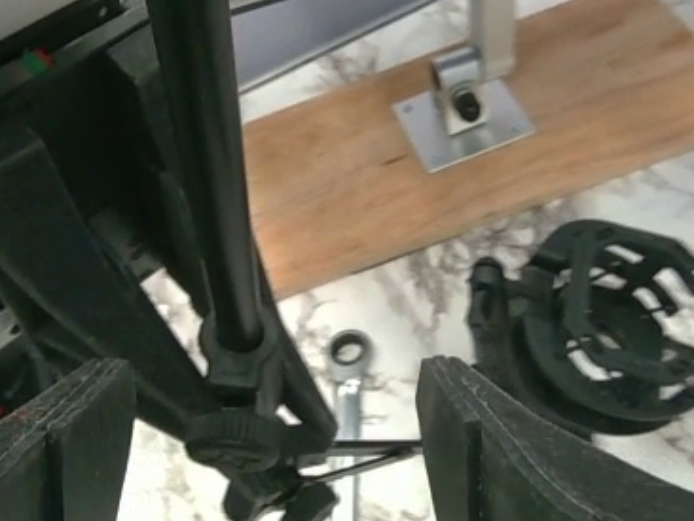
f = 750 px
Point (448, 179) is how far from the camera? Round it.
That's 0.64 meters.
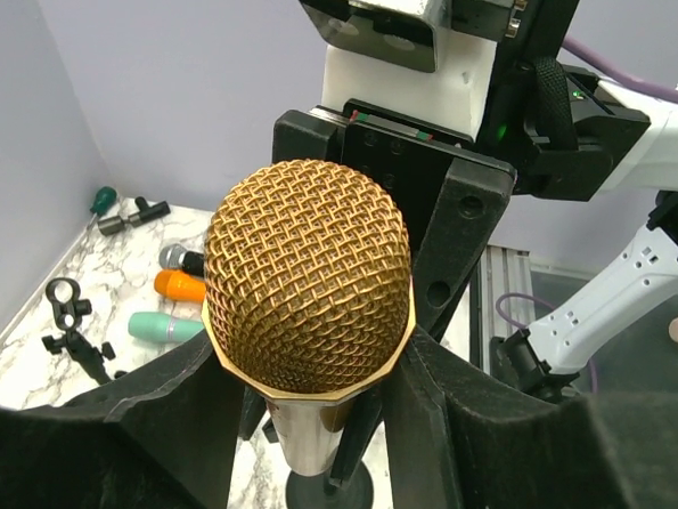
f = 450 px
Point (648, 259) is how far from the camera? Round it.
That's 0.43 meters.
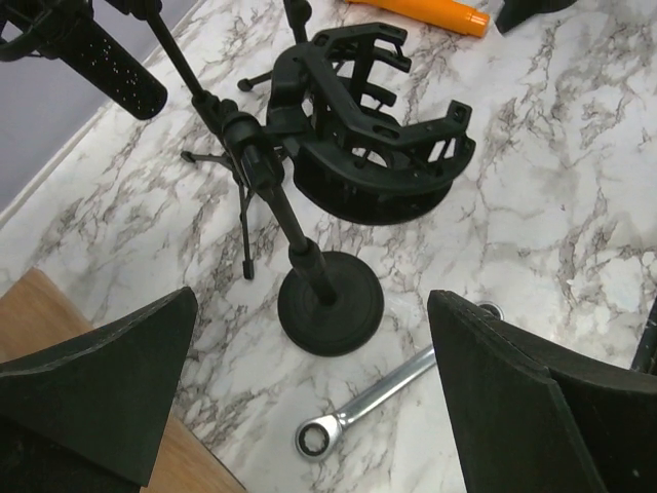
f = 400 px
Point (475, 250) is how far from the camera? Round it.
That's 0.42 meters.
